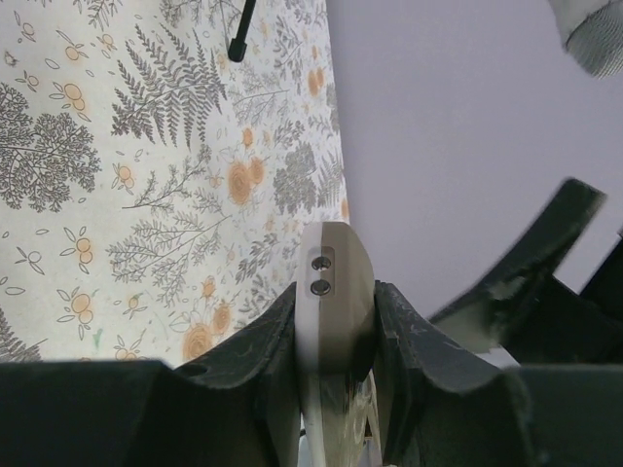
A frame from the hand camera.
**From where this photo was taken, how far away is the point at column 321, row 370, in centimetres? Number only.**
10.1

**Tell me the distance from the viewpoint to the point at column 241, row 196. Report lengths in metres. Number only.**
0.456

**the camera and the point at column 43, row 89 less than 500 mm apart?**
yes

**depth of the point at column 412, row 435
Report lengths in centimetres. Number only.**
6.6

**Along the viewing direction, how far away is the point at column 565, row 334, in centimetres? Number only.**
20.0

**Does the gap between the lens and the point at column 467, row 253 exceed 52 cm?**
yes

